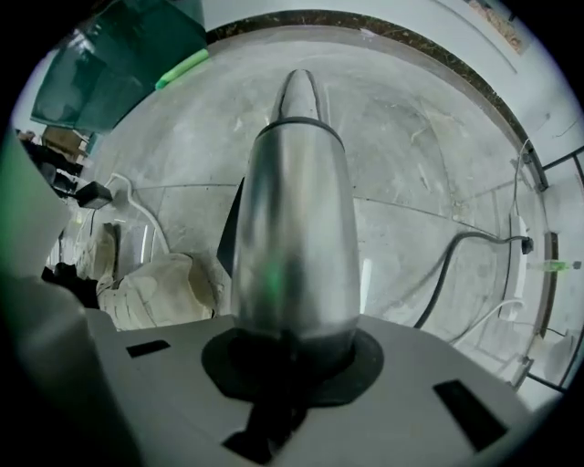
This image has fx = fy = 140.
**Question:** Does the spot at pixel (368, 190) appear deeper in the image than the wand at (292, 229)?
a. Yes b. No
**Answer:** a.

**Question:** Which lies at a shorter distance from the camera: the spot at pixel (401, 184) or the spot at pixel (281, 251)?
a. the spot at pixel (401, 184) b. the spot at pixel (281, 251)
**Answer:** b.

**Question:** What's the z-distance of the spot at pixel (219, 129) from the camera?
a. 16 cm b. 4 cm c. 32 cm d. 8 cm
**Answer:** a.

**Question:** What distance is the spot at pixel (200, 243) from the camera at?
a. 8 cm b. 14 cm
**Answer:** b.

